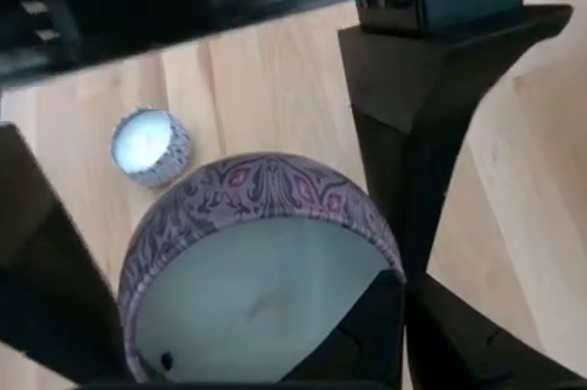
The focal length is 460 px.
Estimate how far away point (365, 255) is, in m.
0.099
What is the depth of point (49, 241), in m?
0.101
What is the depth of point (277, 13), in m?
0.087
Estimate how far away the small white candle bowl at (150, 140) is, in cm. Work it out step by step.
Physical size ≈ 5.8 cm
Edge pixels: (125, 173), (177, 121)
Size in the image = √((177 - 125)² + (173 - 121)²) = 74 px
Depth = focal length × physical size / size in the image = 460 × 5.8 / 74 = 36.1 cm
